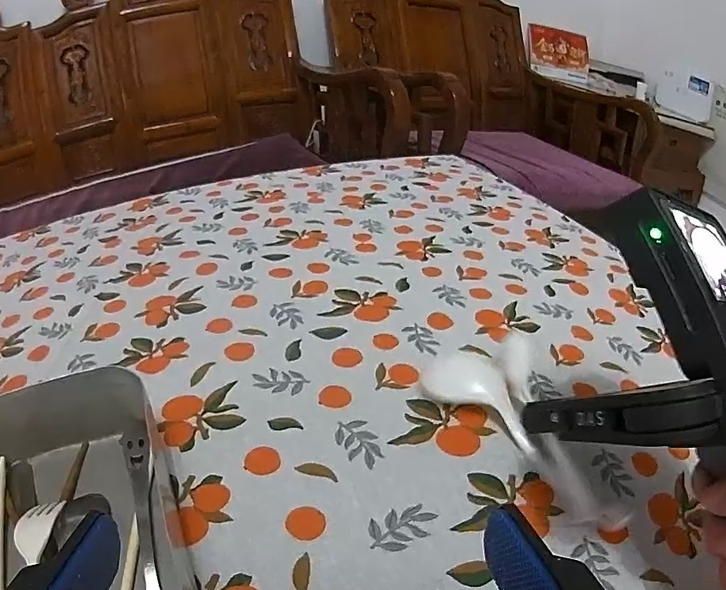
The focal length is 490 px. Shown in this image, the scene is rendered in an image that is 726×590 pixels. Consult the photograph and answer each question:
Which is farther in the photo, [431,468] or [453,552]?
[431,468]

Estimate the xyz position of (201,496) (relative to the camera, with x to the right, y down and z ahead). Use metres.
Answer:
(-0.087, 0.108, 0.236)

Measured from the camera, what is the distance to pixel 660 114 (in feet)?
4.348

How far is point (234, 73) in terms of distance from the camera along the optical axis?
3.902 ft

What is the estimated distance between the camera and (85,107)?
1.050 metres

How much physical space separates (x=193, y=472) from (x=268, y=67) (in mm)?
1227

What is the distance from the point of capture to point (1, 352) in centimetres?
33.4

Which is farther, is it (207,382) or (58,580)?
(207,382)

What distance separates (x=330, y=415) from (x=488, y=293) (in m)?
0.203

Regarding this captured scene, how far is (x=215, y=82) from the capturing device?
1.177 meters

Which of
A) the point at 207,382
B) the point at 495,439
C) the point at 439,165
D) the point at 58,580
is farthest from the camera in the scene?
the point at 439,165

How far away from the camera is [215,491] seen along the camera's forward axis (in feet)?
0.786

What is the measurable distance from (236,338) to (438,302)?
169mm

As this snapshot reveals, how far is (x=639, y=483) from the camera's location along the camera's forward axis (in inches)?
9.96

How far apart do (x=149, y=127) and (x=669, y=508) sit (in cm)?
129.3

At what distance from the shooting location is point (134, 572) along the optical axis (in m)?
0.189

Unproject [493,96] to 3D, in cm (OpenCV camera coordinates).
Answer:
(44.4, -67.4, 150.0)

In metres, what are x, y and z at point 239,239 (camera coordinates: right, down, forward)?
(-0.128, -0.060, 0.500)

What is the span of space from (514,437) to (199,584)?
7.94 inches

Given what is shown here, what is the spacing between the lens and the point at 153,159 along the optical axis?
1.156 meters

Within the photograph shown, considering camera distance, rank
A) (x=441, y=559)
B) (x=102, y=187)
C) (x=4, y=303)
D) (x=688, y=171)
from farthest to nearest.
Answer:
(x=688, y=171) > (x=102, y=187) > (x=4, y=303) > (x=441, y=559)

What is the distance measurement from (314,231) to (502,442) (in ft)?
1.053

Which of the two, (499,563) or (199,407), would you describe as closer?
(499,563)
